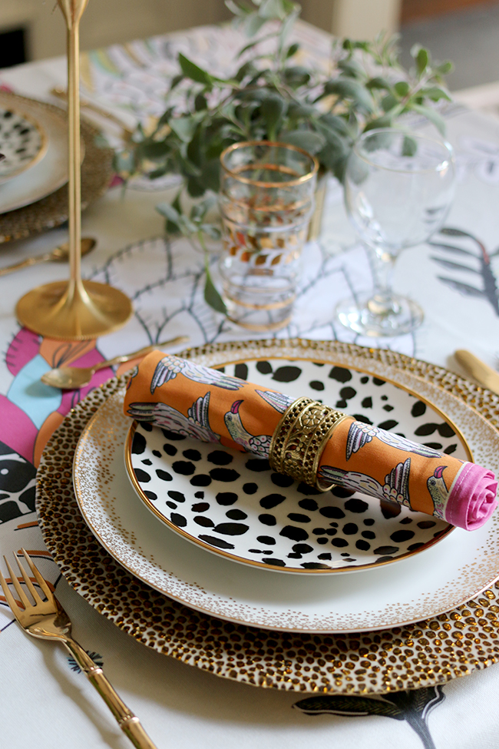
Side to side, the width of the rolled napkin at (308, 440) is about 4.3 centimeters.
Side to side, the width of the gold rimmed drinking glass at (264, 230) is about 6.1 centimeters.
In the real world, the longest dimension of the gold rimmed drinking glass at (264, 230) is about 13.8 centimeters.
